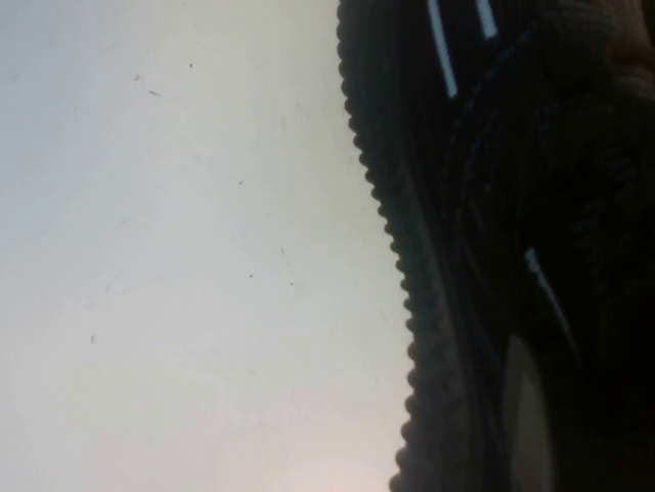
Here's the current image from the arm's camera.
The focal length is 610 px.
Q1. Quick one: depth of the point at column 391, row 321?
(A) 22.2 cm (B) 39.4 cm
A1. B

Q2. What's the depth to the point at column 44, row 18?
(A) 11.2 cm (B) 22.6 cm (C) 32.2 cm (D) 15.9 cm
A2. C

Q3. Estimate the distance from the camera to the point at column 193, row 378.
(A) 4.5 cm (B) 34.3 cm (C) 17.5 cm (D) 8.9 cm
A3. B

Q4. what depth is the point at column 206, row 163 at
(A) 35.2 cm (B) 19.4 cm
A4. A

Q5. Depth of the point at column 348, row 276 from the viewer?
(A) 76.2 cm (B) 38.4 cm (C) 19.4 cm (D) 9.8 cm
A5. B

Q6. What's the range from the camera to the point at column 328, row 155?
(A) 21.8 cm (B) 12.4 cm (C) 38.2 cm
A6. C

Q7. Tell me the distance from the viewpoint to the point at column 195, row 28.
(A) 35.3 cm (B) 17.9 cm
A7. A

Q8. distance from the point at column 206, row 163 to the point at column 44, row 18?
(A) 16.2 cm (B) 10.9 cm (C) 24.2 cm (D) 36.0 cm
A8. B

